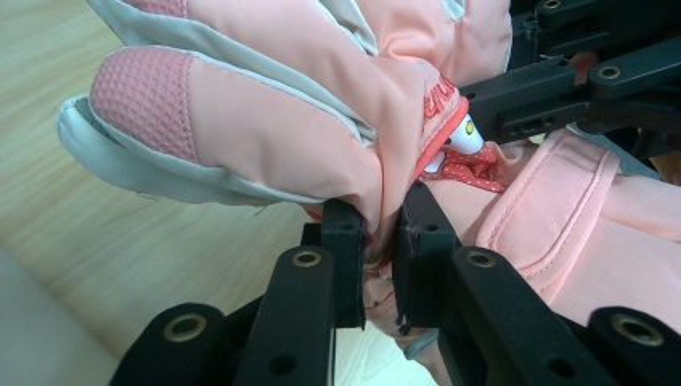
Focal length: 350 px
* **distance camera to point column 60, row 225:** 10.1 in.
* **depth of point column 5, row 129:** 11.0 in.
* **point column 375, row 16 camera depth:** 3.8 in.
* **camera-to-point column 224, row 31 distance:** 2.8 in.
